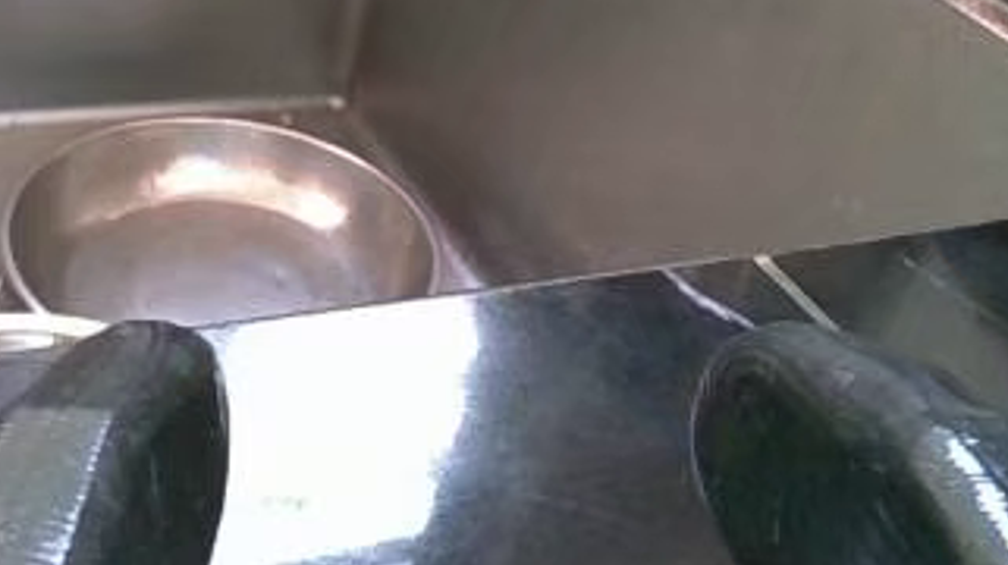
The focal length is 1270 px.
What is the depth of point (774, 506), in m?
0.092
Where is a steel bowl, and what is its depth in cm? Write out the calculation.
Location: (171, 218)
Edges: (7, 221), (425, 221)
Apparent size = 425 - 7 = 418 px
Real size: about 17.2 cm
Distance from the camera = focal length * real size / apparent size = 1270 * 17.2 / 418 = 52.3 cm
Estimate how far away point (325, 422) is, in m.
0.148
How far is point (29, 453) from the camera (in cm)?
7.2
